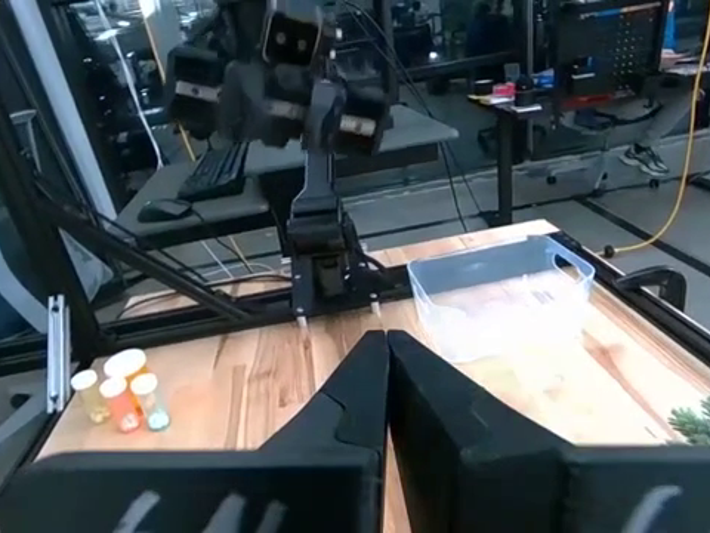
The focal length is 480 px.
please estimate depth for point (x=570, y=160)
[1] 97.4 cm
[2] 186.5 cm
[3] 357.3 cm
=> [3]
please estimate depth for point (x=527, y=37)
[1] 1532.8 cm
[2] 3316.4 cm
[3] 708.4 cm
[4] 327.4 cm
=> [4]
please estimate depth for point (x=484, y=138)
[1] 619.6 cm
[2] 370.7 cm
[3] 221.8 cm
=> [2]
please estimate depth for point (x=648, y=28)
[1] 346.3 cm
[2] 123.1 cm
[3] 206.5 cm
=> [3]
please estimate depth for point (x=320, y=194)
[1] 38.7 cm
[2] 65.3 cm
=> [2]
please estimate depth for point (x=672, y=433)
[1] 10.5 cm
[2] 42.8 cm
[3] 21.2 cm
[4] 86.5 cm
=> [2]
